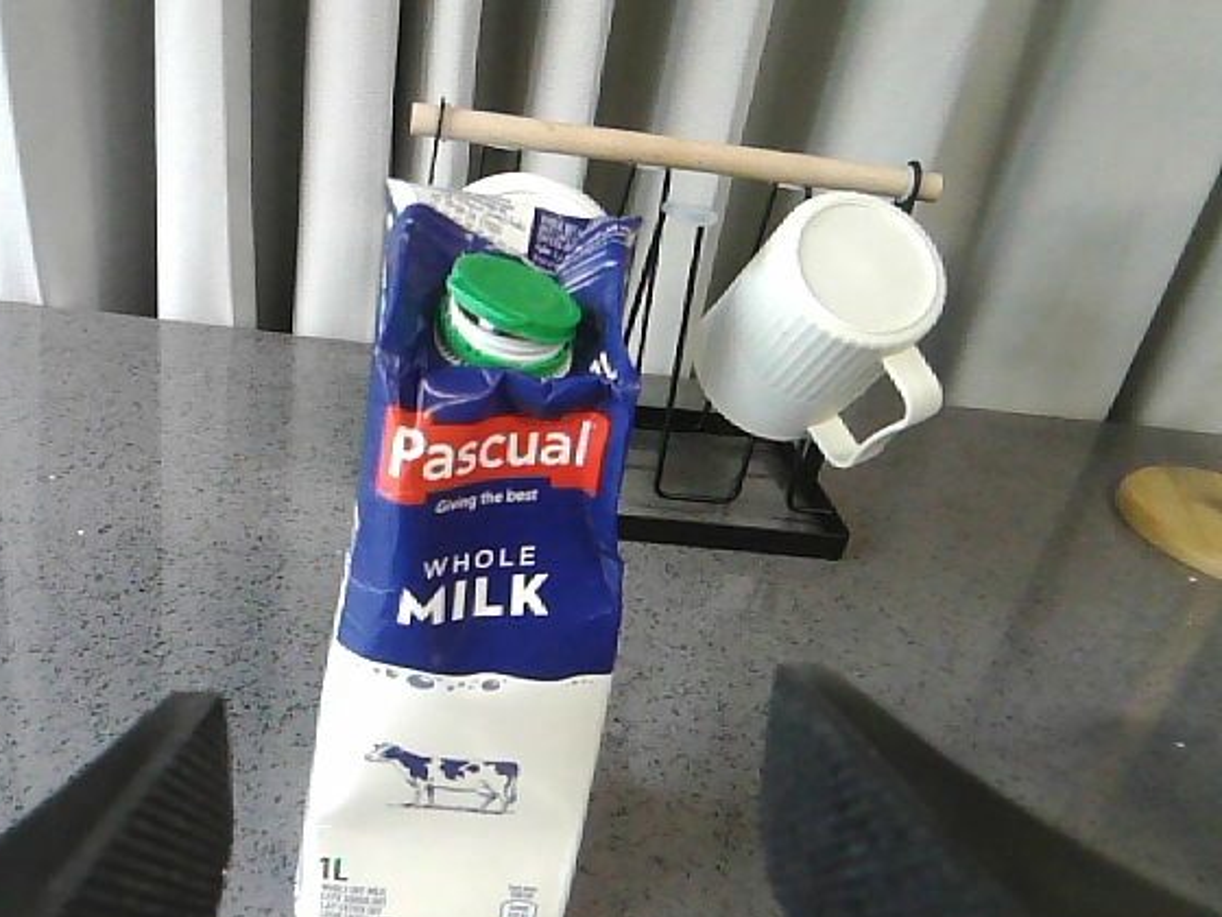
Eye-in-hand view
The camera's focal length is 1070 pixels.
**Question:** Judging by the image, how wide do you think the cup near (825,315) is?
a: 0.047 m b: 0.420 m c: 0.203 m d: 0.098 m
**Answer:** d

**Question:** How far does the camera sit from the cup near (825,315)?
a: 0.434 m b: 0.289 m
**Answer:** a

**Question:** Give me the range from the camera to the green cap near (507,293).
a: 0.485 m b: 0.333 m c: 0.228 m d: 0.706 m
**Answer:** c

